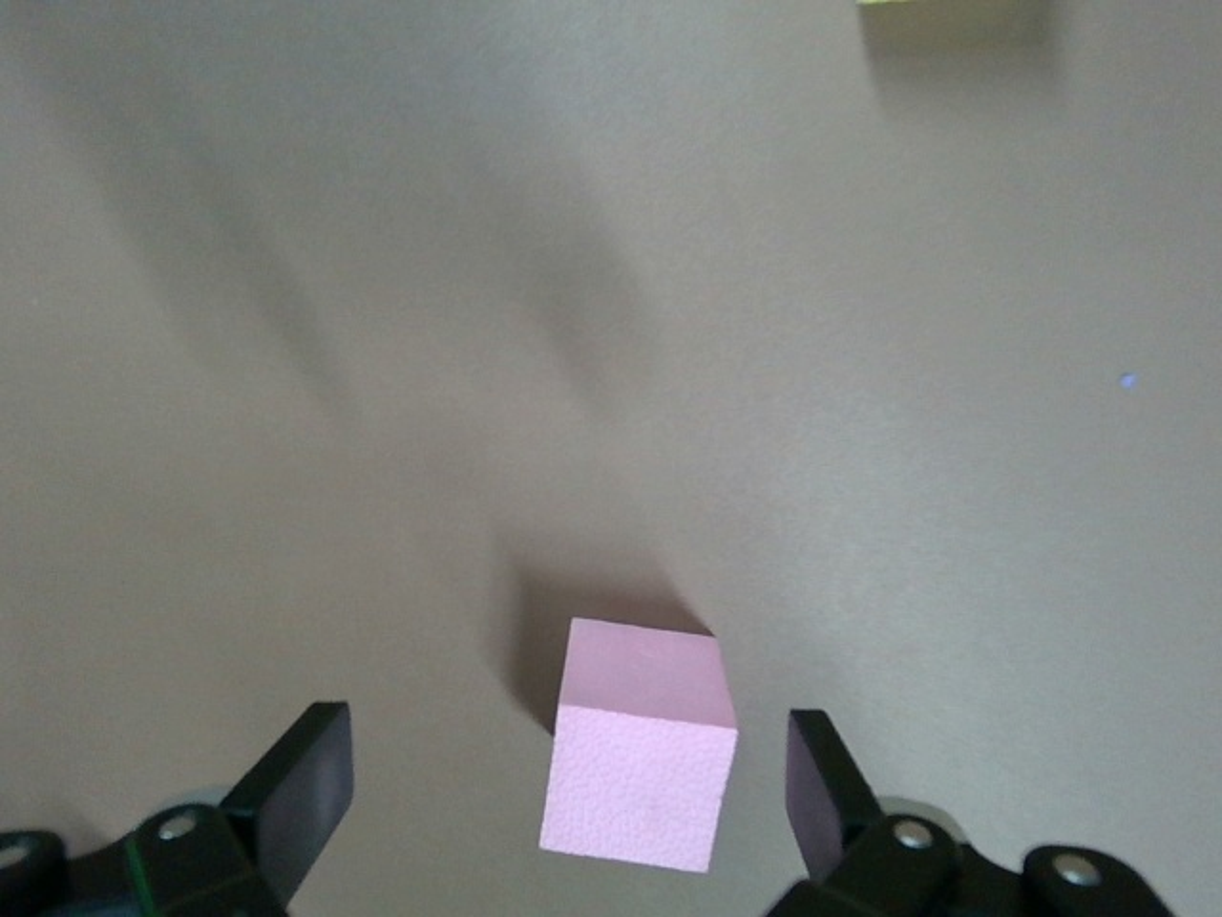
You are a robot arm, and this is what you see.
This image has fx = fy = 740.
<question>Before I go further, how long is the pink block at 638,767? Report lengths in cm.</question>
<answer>I'd put the pink block at 638,767 at 8.4 centimetres.</answer>
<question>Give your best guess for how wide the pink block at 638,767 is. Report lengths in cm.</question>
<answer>roughly 5.9 centimetres</answer>
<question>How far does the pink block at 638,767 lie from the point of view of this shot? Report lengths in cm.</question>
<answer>Somewhere near 24.6 centimetres.</answer>
